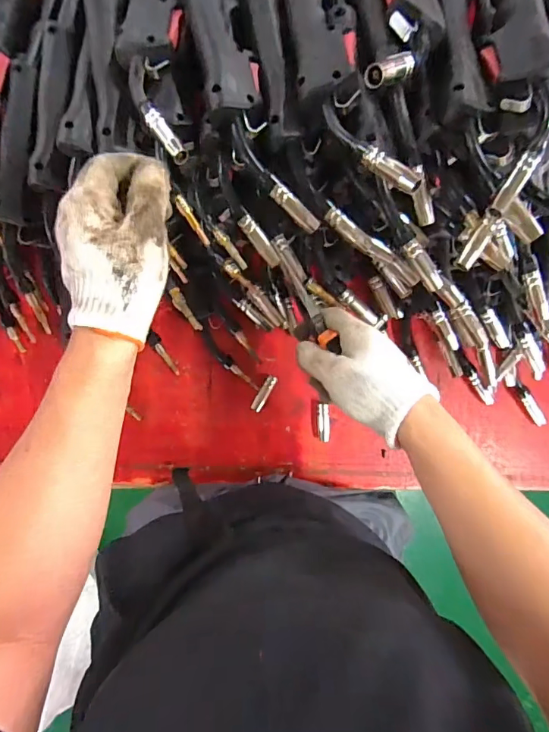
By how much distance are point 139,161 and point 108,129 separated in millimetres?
108

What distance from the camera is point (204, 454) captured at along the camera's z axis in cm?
60.7

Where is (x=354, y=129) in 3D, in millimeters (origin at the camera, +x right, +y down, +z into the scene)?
(71, -211, 417)

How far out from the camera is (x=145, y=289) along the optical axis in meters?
0.330

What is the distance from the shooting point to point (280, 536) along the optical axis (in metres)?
0.394

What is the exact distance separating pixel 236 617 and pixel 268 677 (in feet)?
0.163

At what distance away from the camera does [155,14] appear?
432mm

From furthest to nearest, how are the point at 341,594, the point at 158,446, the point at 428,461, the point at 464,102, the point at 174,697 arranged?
1. the point at 158,446
2. the point at 464,102
3. the point at 428,461
4. the point at 341,594
5. the point at 174,697

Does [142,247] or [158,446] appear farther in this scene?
[158,446]

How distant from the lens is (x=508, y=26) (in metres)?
0.413

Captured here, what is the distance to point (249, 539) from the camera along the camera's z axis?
38.7 centimetres

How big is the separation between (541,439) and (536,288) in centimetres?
29.4

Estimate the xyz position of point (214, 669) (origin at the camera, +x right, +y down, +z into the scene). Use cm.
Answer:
(-3.5, 17.8, 24.8)

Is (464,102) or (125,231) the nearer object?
(125,231)

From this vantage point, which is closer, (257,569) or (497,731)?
(497,731)

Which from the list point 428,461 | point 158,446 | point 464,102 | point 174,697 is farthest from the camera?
point 158,446

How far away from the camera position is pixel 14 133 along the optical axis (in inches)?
18.08

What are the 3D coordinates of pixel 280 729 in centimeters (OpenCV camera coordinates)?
(0.3, 18.9, 21.9)

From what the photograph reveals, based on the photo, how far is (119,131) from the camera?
1.426 feet

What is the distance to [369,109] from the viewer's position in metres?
0.415

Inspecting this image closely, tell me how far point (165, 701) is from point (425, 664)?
162 millimetres

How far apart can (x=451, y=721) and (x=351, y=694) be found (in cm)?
5.8

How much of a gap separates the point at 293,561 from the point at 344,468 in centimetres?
29.0
